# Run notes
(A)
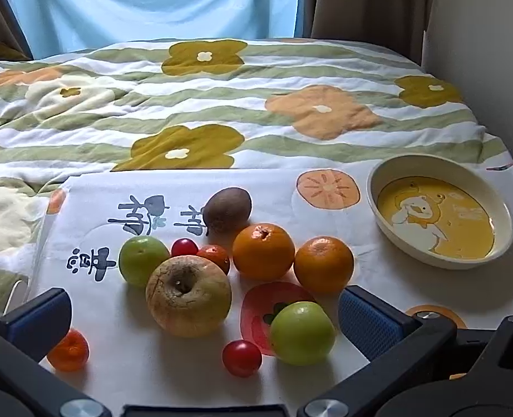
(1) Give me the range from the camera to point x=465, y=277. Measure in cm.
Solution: Roughly 42.1 centimeters from the viewpoint.
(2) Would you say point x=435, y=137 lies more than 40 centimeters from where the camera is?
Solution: yes
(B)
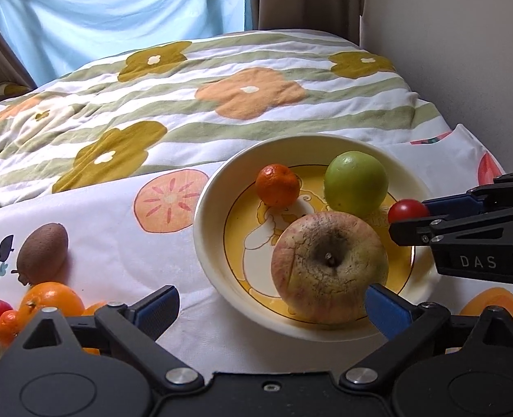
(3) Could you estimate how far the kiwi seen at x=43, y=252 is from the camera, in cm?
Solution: The camera is 22.2 centimeters from the kiwi seen at x=43, y=252.
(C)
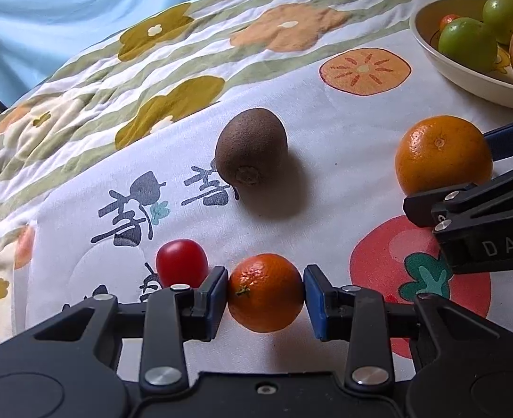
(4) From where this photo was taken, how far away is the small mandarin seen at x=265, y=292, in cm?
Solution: 14.0 centimeters or so.
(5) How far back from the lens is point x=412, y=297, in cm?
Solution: That's 16.4 centimeters.
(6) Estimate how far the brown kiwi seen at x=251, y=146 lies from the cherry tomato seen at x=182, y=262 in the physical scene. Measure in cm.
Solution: Around 8.5 centimeters, point to point.
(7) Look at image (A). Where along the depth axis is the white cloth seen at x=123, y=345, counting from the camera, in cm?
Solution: About 34.4 centimeters.
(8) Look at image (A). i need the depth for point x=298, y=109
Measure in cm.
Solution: 104.1 centimeters, roughly.
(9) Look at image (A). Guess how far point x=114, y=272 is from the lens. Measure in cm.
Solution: Looks like 40.7 centimeters.
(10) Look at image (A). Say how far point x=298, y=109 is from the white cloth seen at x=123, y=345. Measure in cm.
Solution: roughly 82.3 centimeters
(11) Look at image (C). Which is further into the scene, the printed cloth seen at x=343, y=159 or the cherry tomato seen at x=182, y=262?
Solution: The printed cloth lies farther out.
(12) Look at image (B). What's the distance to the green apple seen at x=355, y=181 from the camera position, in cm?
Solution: About 22.5 centimeters from the camera.
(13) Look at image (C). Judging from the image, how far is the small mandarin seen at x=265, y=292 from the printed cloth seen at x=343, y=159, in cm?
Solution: It comes to 12.7 centimeters.
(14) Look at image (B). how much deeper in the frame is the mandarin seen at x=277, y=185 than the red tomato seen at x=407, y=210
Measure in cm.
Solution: The gap is 5.3 centimeters.
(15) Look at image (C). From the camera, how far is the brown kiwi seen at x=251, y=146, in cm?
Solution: Maybe 22.1 centimeters.
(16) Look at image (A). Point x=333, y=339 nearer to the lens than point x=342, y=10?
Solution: yes
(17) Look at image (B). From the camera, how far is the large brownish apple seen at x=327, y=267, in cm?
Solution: I'd estimate 16.5 centimeters.
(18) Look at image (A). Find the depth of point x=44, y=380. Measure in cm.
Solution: Close to 6.6 centimeters.
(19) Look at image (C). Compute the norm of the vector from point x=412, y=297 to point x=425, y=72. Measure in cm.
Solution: Around 20.8 centimeters, point to point.
